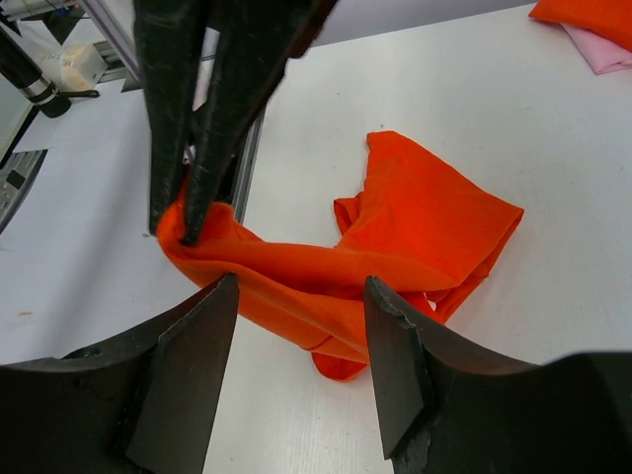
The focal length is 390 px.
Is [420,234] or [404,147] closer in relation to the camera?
[420,234]

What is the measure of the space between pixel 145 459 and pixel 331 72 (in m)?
0.73

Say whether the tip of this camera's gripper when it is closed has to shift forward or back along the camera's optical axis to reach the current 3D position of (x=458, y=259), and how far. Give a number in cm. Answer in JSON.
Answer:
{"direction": "forward", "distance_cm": 26.4}

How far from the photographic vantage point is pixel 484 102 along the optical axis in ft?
1.90

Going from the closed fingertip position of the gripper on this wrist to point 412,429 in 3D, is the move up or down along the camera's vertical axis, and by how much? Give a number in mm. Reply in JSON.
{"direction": "down", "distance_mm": 23}

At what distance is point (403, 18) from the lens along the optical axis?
2.416ft

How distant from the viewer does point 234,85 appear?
0.10m

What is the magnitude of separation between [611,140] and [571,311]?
249 mm

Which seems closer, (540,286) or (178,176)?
(178,176)

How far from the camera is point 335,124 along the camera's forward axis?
2.090ft

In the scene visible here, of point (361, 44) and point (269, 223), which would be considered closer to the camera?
point (269, 223)

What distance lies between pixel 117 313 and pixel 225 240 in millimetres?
496

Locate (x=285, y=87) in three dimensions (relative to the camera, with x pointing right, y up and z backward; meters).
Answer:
(-0.057, 0.292, -0.725)

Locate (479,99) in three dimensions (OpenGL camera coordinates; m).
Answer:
(0.248, 0.219, -0.585)

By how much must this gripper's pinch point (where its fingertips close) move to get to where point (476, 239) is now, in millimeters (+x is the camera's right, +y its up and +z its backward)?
(183, 20, -275)

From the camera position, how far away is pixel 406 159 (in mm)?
525

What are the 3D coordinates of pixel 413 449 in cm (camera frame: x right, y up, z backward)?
(2.1, -4.4, -8.2)

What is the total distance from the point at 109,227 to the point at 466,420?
2.334 ft

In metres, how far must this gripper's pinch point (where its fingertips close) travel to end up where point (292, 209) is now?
0.42

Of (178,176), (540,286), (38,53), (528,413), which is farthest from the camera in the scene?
(38,53)

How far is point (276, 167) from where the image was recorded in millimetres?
620

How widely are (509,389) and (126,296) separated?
0.60m

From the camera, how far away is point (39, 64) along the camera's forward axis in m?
0.83

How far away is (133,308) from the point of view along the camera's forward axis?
0.55 m

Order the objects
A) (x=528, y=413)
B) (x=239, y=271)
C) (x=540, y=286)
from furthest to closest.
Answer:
1. (x=540, y=286)
2. (x=239, y=271)
3. (x=528, y=413)

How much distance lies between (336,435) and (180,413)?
0.35 metres

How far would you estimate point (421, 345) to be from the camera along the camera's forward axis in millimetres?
84
